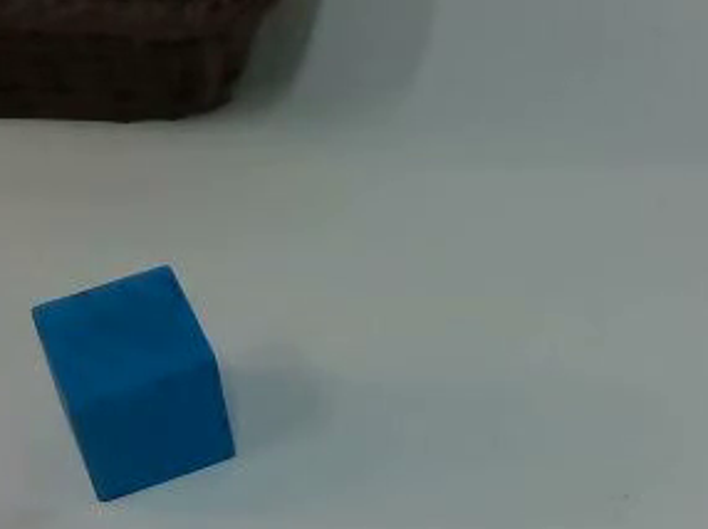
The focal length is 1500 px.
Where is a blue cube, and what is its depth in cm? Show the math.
Position in the image: (134, 364)
Endpoints: (105, 285), (172, 479)
Size in the image = √((172 − 105)² + (479 − 285)²) = 205 px
True size ≈ 6.8 cm
Depth = focal length × true size ÷ size in the image = 1500 × 6.8 ÷ 205 = 49.8 cm
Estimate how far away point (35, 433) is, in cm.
52.6
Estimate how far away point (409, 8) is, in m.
0.684
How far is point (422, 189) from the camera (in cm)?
60.3
